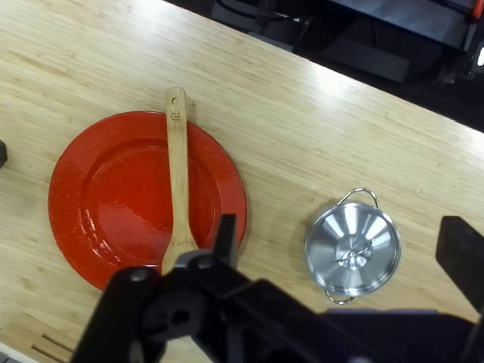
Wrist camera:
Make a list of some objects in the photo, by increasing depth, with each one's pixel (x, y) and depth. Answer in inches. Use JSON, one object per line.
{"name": "silver metal pot", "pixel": [352, 250], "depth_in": 18.1}
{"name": "wooden spoon", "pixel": [182, 241], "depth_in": 18.8}
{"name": "red plate", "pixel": [110, 203], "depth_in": 19.7}

